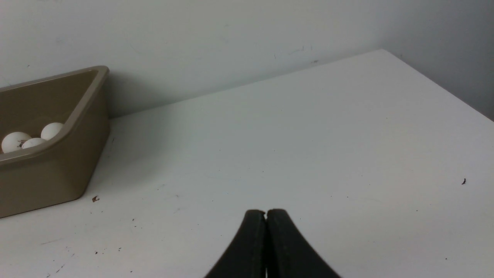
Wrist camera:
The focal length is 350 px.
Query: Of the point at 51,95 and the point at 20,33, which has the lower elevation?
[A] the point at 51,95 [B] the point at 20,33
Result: [A]
